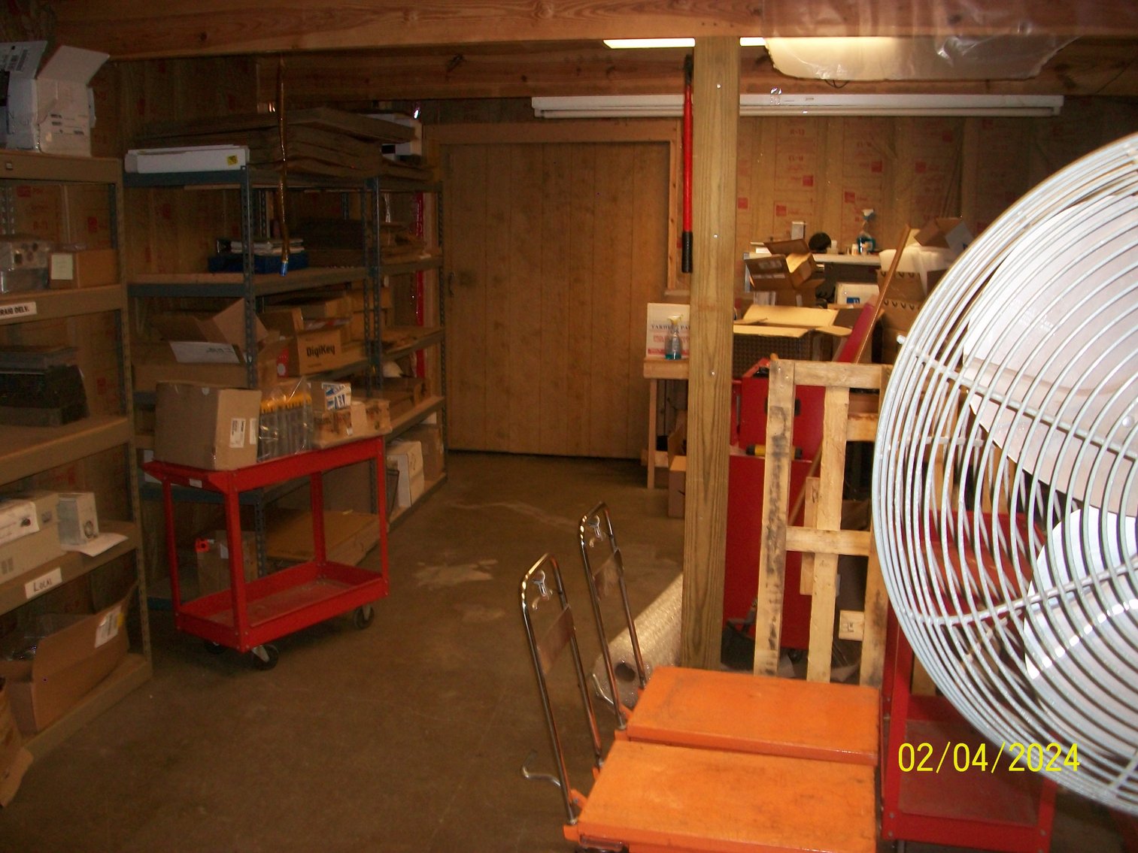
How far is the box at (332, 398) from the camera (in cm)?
437.5
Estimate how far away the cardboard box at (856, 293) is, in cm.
595.1
